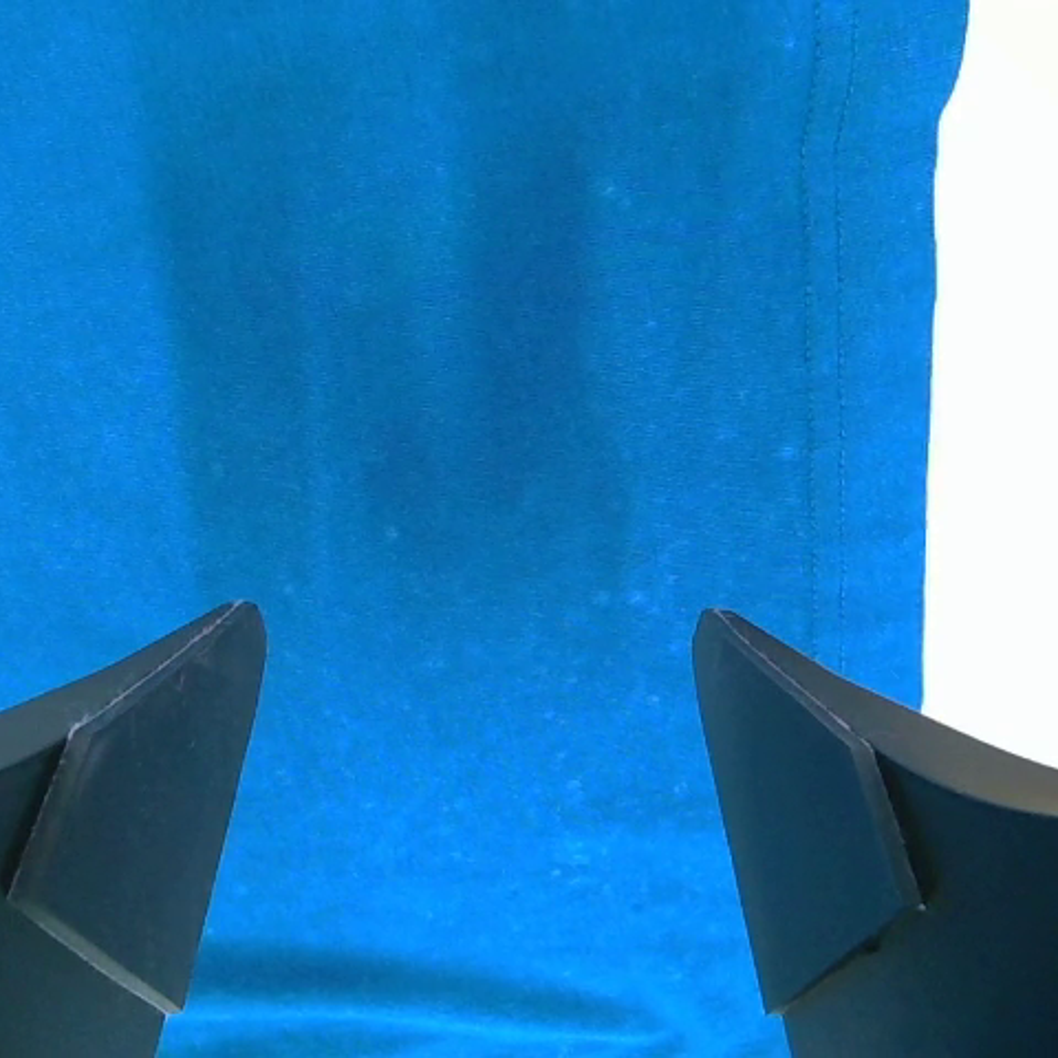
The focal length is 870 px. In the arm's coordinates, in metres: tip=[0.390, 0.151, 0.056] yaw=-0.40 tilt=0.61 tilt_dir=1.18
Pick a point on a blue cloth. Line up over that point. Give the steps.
Blue cloth: pixel (477, 336)
Going straight down, the gripper lands at: (477, 557)
Offset right in the image: about -0.001 m
Offset up in the image: about 0.048 m
Image right, in the arm's axes = (cos(yaw), sin(yaw)) = (cos(-0.40), sin(-0.40)) = (0.921, -0.389)
Image up, in the arm's axes = (-sin(yaw), cos(yaw)) = (0.389, 0.921)
Move = offset right * image right + offset up * image up = -0.001 * (0.921, -0.389) + 0.048 * (0.389, 0.921) = (0.018, 0.045) m
New position = tip + move = (0.390, 0.151) + (0.018, 0.045) = (0.408, 0.196) m
Distance to move = sqrt(0.018^2 + 0.045^2) = 0.048 m
Already lined up (within 0.02 m)? 0.048 >= 0.02, so no
